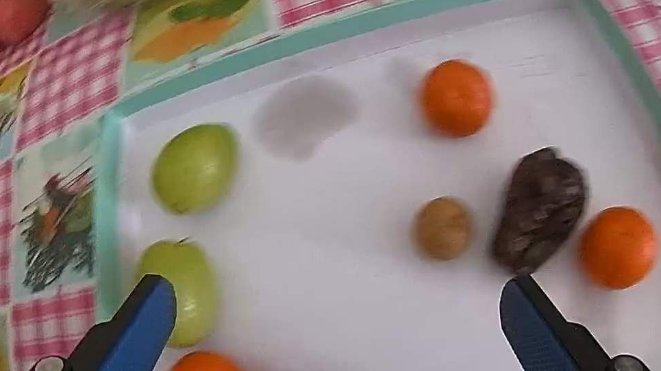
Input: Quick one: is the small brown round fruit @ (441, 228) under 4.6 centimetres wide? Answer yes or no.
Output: Yes
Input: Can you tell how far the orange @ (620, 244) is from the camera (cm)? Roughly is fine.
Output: 14 centimetres
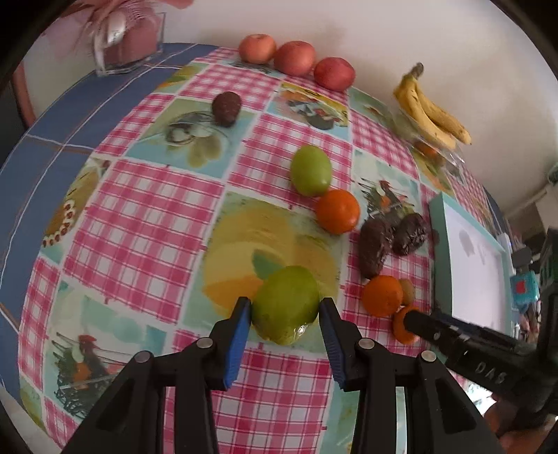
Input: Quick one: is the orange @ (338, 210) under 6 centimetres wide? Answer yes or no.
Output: Yes
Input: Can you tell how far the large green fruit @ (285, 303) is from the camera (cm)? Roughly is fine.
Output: 10 centimetres
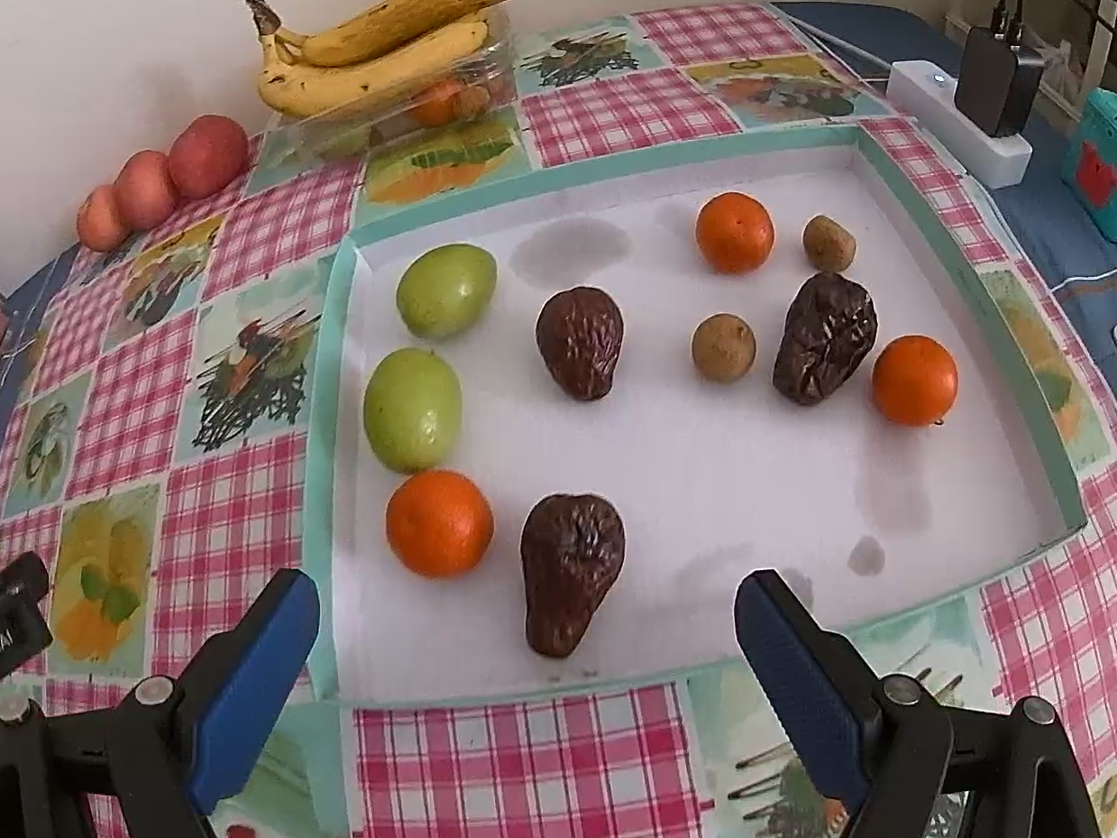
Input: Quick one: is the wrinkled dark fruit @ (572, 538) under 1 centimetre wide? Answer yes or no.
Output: No
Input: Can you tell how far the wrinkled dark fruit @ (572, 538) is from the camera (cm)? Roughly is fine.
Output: 16 centimetres
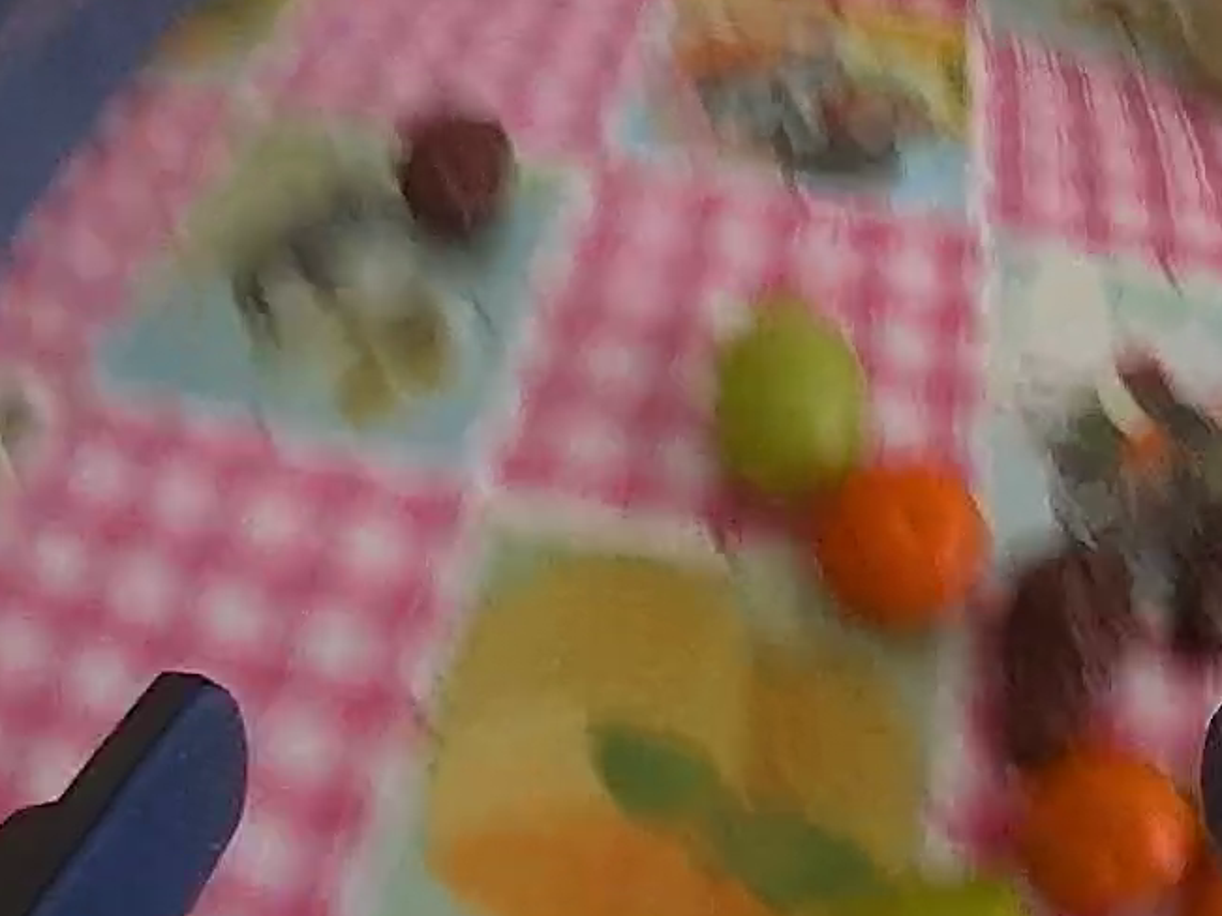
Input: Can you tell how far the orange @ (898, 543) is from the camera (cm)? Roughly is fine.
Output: 24 centimetres
